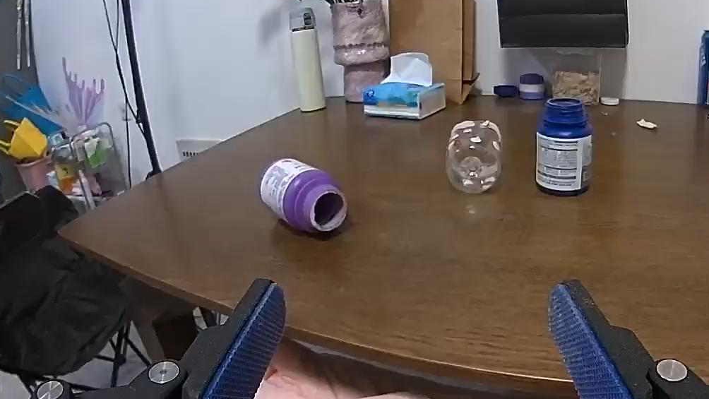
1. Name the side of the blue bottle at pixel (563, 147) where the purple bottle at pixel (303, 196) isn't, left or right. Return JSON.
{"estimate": "right"}
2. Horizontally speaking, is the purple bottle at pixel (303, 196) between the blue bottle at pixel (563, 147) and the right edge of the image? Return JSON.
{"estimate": "no"}
